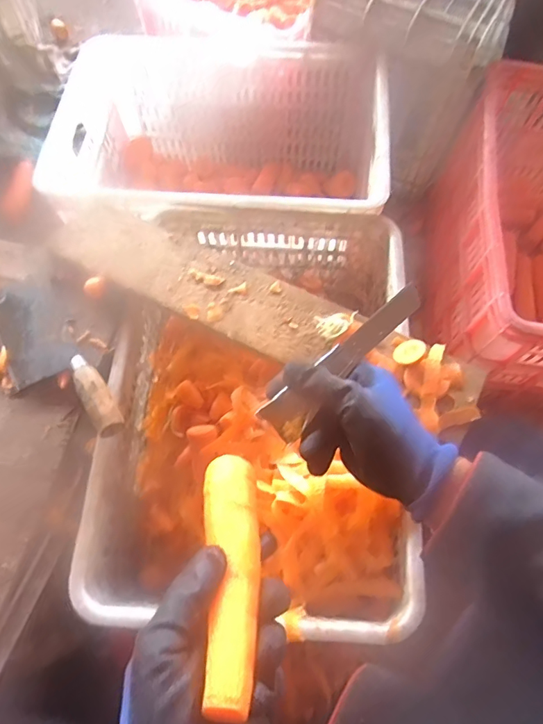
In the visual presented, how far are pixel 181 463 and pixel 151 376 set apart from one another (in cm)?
13.4

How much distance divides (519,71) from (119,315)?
770 mm

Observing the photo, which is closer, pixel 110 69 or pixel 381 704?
pixel 381 704

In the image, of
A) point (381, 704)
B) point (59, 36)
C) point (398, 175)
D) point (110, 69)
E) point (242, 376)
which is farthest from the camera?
point (59, 36)

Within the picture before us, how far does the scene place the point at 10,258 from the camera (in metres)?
0.623

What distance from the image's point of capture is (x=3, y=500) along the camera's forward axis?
0.490 metres

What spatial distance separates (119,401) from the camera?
0.541 meters

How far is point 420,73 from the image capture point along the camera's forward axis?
2.505 feet

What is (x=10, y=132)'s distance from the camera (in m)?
1.048

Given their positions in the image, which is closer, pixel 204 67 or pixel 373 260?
pixel 373 260

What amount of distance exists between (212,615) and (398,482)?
6.46 inches

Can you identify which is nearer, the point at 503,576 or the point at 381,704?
the point at 503,576

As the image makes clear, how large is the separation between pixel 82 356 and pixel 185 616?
36.5cm

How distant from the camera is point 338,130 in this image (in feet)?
2.992

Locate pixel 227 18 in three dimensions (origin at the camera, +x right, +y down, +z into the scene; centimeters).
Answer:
(-8.2, -64.0, 87.9)

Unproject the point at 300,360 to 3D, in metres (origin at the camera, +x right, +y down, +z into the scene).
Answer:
(0.034, -0.001, 0.554)

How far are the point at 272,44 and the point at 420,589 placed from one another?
850 millimetres

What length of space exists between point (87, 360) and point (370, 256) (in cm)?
43.0

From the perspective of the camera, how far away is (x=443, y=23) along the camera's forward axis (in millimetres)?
715

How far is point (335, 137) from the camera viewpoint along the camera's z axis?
0.930 meters

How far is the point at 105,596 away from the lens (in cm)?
52.2

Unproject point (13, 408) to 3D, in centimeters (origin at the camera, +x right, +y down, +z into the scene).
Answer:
(-29.1, 5.2, 53.1)

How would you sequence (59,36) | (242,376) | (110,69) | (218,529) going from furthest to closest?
1. (59,36)
2. (110,69)
3. (242,376)
4. (218,529)
